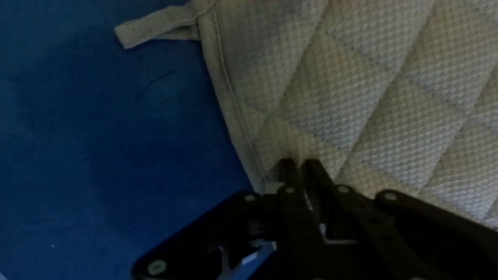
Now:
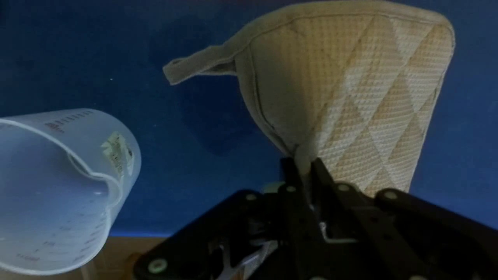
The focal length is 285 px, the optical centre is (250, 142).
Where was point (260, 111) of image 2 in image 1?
moved
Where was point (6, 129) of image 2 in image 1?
out of view
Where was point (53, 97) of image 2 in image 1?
out of view
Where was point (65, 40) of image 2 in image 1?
out of view
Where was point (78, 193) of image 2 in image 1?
out of view
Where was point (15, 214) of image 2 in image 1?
out of view
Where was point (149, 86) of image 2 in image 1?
[30, 175]
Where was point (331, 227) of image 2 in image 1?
on the gripper
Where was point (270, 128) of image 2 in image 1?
moved
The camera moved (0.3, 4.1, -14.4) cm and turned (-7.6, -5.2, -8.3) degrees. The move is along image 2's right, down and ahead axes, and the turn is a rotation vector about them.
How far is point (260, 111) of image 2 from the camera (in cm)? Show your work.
In image 1: it moved, so can't triangulate
Depth: about 16.3 cm
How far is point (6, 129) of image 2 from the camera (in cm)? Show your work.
In image 1: out of view, so can't triangulate
Depth: about 25.4 cm
